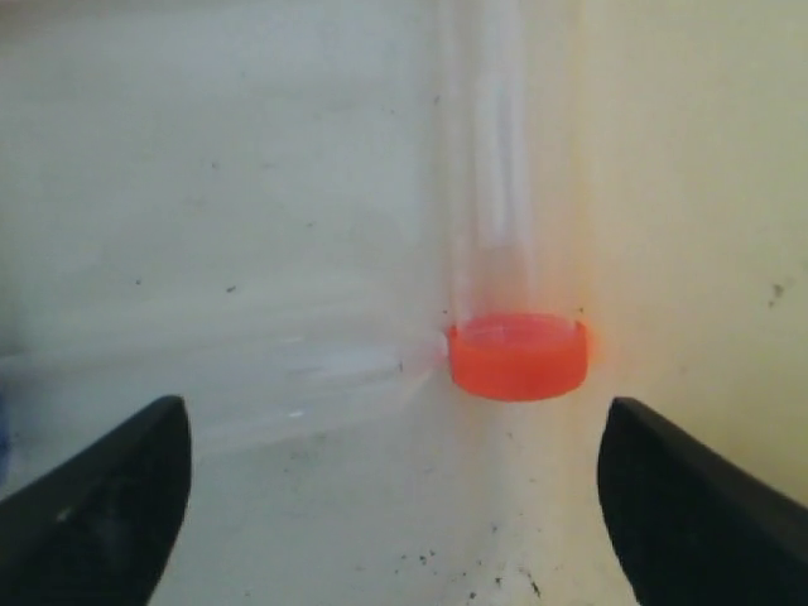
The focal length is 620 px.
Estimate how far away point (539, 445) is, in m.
0.176
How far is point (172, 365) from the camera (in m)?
0.145
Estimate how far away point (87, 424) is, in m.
0.143
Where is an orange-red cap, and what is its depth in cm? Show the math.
Position in the image: (506, 356)
Edges: (450, 357), (586, 357)
Apparent span = 586 - 450 = 136 px
Real span ≈ 3.5 cm
Distance from the camera = focal length × real span / apparent span = 620 × 3.5 / 136 = 16.0 cm
